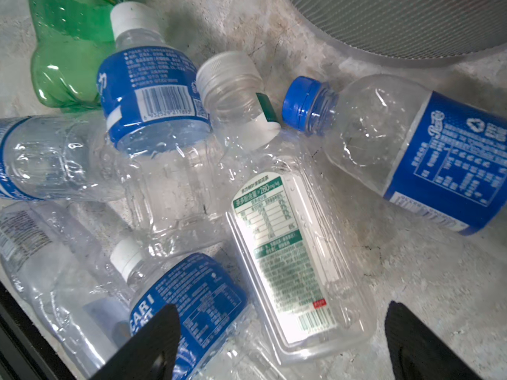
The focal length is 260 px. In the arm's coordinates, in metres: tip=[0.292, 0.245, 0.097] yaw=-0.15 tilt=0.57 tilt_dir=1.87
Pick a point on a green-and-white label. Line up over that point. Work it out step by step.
Green-and-white label: pixel (285, 248)
Going straight down, the gripper lands at: (293, 288)
Offset right in the picture ~ -0.004 m
Offset up in the picture ~ 0.017 m
Picture right, in the arm's axes = (cos(yaw), sin(yaw)) = (cos(-0.15), sin(-0.15)) = (0.989, -0.149)
Picture up, in the arm's axes = (-sin(yaw), cos(yaw)) = (0.149, 0.989)
Move = offset right * picture right + offset up * picture up = -0.004 * (0.989, -0.149) + 0.017 * (0.149, 0.989) = (-0.001, 0.017) m
Goal = tip + move = (0.292, 0.245) + (-0.001, 0.017) = (0.291, 0.262) m
Distance to move = sqrt((-0.001)**2 + 0.017**2) = 0.017 m
Lined up before the move (within 0.02 m)? 0.017 < 0.02, so yes
